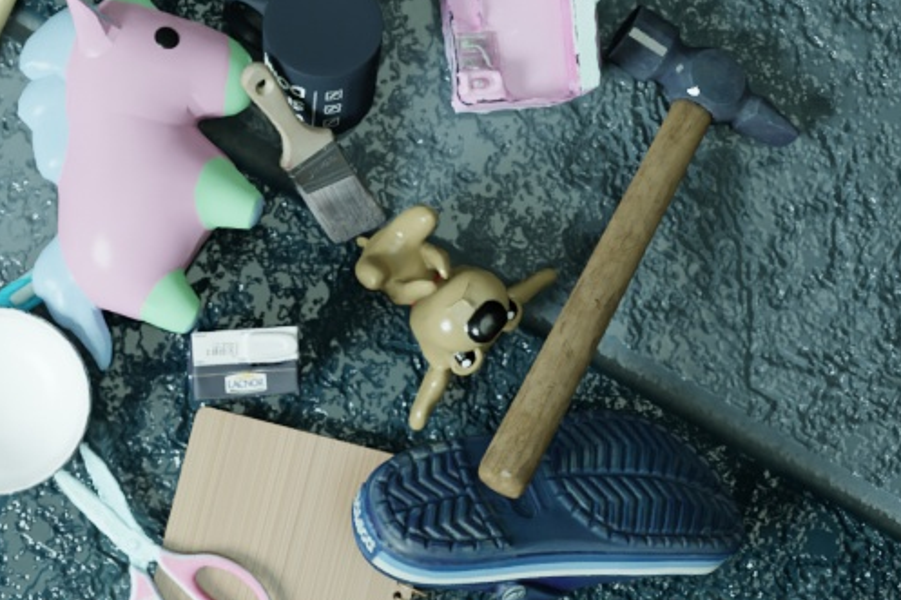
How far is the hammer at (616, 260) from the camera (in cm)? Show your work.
Edges: (768, 101), (479, 477)
Actual size across the view ≈ 28.5 cm
Size in pixels = √((768 - 479)² + (477 - 101)²) = 474 px
Focal length ≈ 1660 px
Depth = focal length × actual size / size in pixels = 1660 × 28.5 / 474 = 99.8 cm
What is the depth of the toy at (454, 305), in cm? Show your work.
Edges: (550, 268), (410, 429)
Actual size across the view ≈ 13.0 cm
Size in pixels = √((550 - 410)² + (429 - 268)²) = 213 px
Depth = focal length × actual size / size in pixels = 1660 × 13.0 / 213 = 101.3 cm
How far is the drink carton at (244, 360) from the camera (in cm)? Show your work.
Edges: (189, 368), (298, 361)
Actual size across the view ≈ 6.5 cm
Size in pixels = √((298 - 189)² + (368 - 361)²) = 109 px
Depth = focal length × actual size / size in pixels = 1660 × 6.5 / 109 = 99.0 cm
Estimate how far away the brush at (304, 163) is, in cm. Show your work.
Edges: (249, 63), (363, 235)
Actual size across the view ≈ 12.5 cm
Size in pixels = √((363 - 249)² + (235 - 63)²) = 206 px
Depth = focal length × actual size / size in pixels = 1660 × 12.5 / 206 = 100.7 cm
